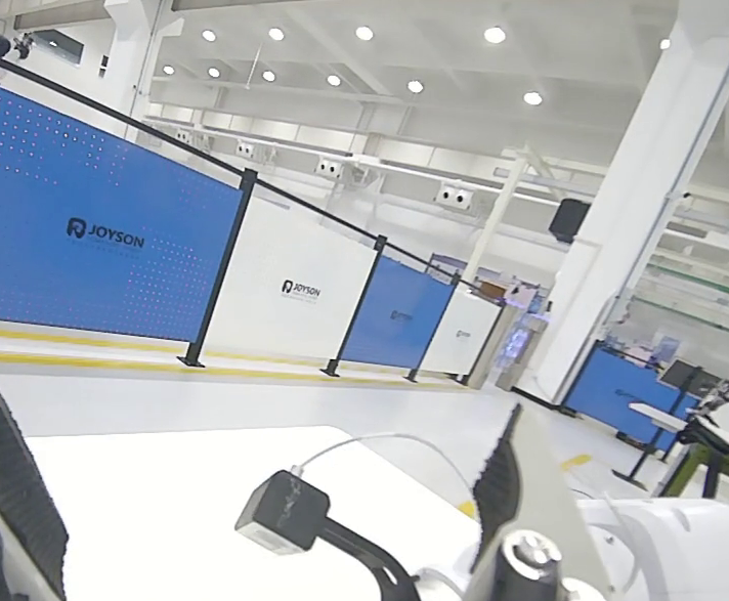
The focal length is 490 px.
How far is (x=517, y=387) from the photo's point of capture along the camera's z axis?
268.70 inches

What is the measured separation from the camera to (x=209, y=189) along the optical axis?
8.658 ft

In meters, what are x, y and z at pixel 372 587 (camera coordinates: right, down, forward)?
(0.014, 0.323, 0.519)

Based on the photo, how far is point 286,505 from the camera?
25.1 centimetres

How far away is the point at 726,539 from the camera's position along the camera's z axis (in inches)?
14.15

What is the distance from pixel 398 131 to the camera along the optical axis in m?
8.926

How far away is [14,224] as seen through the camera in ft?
6.347

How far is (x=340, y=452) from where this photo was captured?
85.0 centimetres

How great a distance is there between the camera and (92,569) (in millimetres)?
355

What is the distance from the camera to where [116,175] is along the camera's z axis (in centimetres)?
222.8
